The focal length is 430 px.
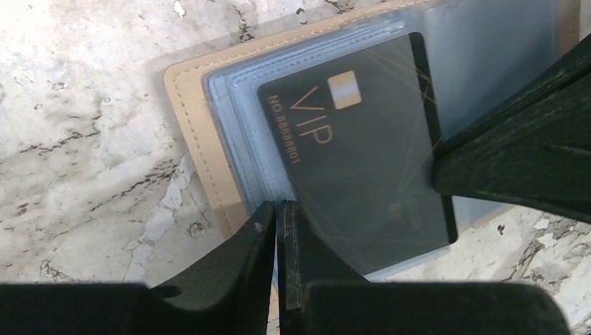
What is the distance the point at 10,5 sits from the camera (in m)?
0.121

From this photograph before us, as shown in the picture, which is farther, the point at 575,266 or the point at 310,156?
the point at 575,266

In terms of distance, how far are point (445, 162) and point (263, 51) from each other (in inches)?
2.84

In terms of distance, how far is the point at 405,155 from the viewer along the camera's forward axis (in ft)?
0.506

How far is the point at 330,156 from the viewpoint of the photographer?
14.8cm

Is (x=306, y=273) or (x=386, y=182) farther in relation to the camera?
(x=386, y=182)

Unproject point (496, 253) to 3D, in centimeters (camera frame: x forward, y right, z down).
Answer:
(20.4, 9.6, 4.1)

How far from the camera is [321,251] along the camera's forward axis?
96 mm

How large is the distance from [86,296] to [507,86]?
0.559 ft

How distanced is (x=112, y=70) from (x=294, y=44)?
58mm

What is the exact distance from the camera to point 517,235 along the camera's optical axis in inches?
8.09

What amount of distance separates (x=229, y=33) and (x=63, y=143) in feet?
0.206

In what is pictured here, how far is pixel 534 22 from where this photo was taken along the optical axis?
0.164 m

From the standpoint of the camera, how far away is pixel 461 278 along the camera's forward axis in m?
0.202

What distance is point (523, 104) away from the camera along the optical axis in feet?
0.443

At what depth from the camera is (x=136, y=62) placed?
13.5 centimetres

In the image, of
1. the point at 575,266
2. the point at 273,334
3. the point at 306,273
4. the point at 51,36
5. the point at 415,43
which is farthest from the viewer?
the point at 575,266

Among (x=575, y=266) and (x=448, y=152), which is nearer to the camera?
(x=448, y=152)

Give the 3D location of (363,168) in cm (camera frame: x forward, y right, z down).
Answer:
(15.2, 2.4, 0.0)

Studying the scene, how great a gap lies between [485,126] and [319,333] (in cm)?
13.0

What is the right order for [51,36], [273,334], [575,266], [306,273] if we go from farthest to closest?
[575,266], [273,334], [51,36], [306,273]

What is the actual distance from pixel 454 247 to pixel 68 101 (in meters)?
0.165

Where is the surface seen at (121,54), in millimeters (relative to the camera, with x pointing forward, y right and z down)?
(133, -54, -35)
